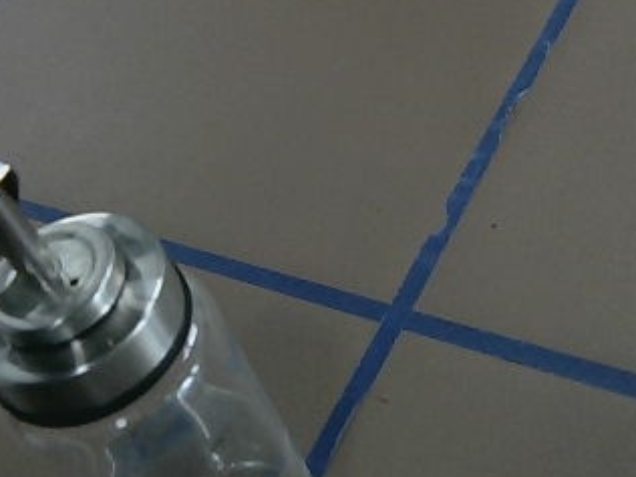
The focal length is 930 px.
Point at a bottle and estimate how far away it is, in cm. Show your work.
Pixel: (115, 361)
Endpoints: (40, 450), (220, 314)
Span in pixels = √((220 − 40)² + (450 − 314)²) = 226 px
Actual span ≈ 5.5 cm
Distance from the camera = focal length × actual span ÷ span in pixels = 930 × 5.5 ÷ 226 = 22.6 cm
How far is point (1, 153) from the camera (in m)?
0.534
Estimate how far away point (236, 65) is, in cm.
53.0
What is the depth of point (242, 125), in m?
0.495
